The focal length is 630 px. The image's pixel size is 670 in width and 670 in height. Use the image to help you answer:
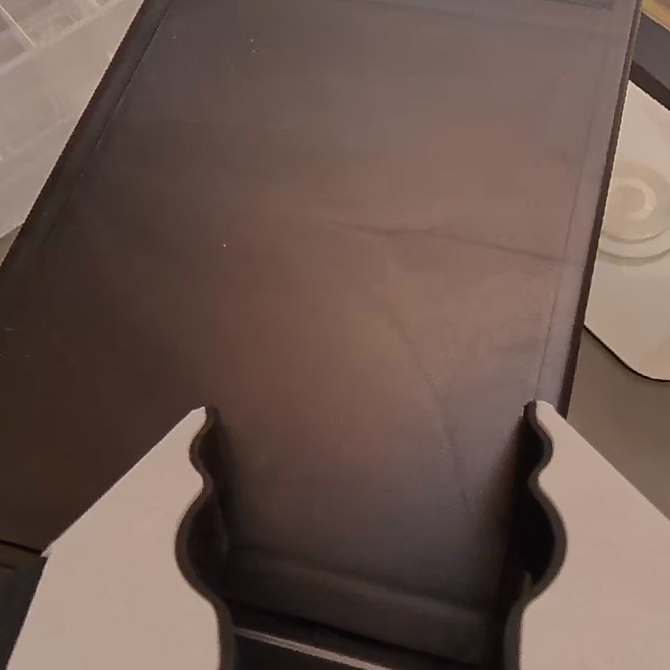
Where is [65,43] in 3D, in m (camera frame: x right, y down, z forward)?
(-0.157, -0.163, 0.431)

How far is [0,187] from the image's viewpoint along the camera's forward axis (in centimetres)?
46.1

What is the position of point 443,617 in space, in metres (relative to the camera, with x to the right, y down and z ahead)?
(0.022, 0.058, 0.120)

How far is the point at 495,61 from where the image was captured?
0.204m

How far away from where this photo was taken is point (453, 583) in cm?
12.4

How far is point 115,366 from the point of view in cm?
15.9

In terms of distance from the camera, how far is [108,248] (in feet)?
0.588

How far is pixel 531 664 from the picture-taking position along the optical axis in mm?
67

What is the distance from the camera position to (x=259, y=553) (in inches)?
5.16

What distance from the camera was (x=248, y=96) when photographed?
0.674 feet

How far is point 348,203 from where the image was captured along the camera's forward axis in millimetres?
180

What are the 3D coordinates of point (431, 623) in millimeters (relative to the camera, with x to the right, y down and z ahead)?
(20, 59, 120)
